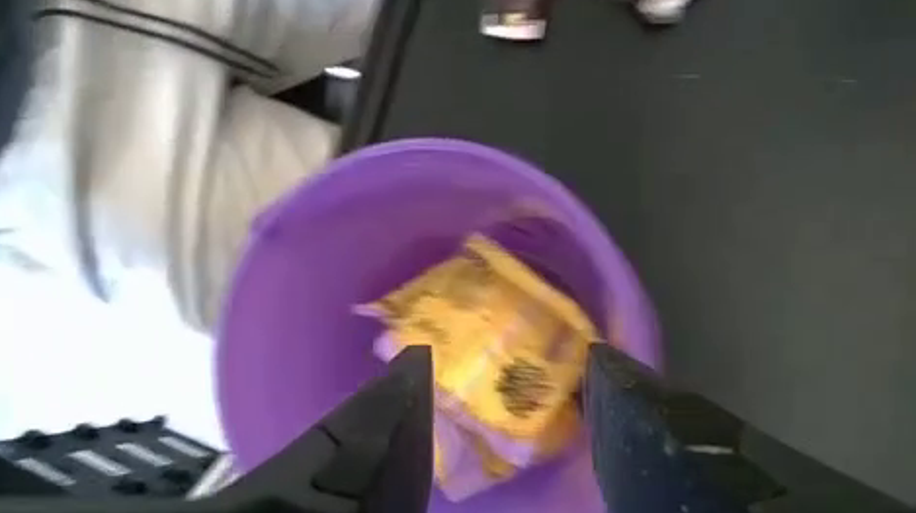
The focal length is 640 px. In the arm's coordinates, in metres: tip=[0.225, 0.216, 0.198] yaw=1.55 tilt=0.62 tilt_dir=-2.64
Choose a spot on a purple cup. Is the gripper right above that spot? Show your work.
Purple cup: pixel (266, 322)
Spot straight below the gripper: (613, 380)
Gap right in the picture ~ -0.113 m
Gap up in the picture ~ 0.020 m
Picture right, in the arm's axes = (cos(yaw), sin(yaw)) = (cos(1.55), sin(1.55)) = (0.021, 1.000)
Picture up, in the arm's axes = (-sin(yaw), cos(yaw)) = (-1.000, 0.021)
Move = gap right * picture right + gap up * picture up = -0.113 * (0.021, 1.000) + 0.020 * (-1.000, 0.021) = (-0.022, -0.113) m
Target = tip + move = (0.225, 0.216) + (-0.022, -0.113) = (0.203, 0.103) m
Length of the move = sqrt((-0.022)**2 + (-0.113)**2) = 0.115 m
Lined up (within 0.02 m)? 0.115 >= 0.02, so no
